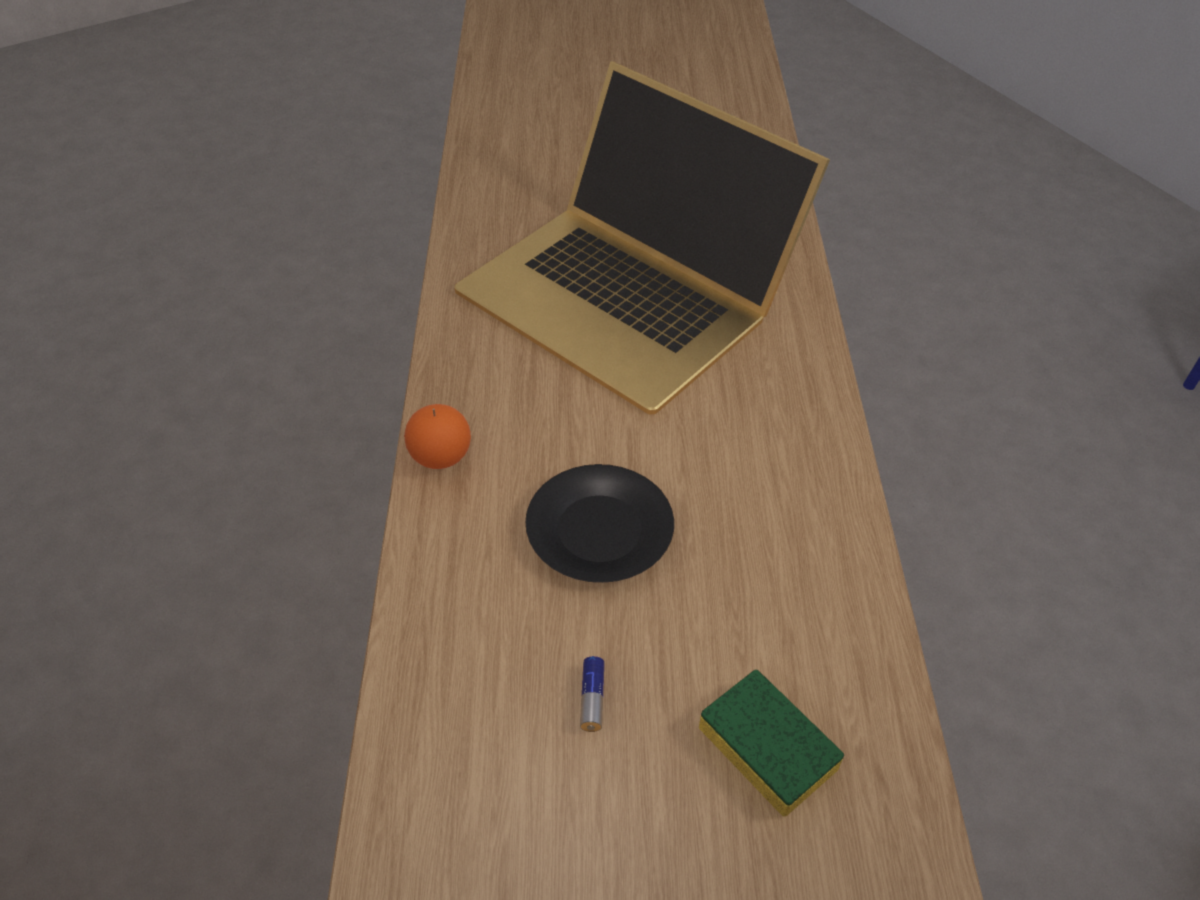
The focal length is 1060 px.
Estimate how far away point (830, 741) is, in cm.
96.4
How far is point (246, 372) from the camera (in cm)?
259.5
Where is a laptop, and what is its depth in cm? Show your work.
Position in the image: (656, 243)
Edge pixels: (570, 364), (727, 113)
Apparent span = sqrt((727 - 570)^2 + (364 - 113)^2) = 296 px
True span ≈ 38.1 cm
Distance from the camera = focal length * true span / apparent span = 1060 * 38.1 / 296 = 136.4 cm
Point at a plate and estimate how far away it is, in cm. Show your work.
Position in the image: (599, 523)
Edge pixels: (525, 523), (673, 523)
Apparent span = 673 - 525 = 148 px
True span ≈ 16.1 cm
Distance from the camera = focal length * true span / apparent span = 1060 * 16.1 / 148 = 115.3 cm
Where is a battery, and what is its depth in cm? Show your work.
Position in the image: (592, 694)
Edge pixels: (590, 731), (593, 656)
Apparent span = sqrt((593 - 590)^2 + (731 - 656)^2) = 75 px
True span ≈ 7.3 cm
Distance from the camera = focal length * true span / apparent span = 1060 * 7.3 / 75 = 103.2 cm
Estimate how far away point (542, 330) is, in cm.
135.4
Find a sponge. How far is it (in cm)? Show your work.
Position in the image: (770, 742)
Edge pixels: (725, 692), (816, 788)
Apparent span = sqrt((816 - 725)^2 + (788 - 692)^2) = 132 px
True span ≈ 11.7 cm
Distance from the camera = focal length * true span / apparent span = 1060 * 11.7 / 132 = 94.0 cm
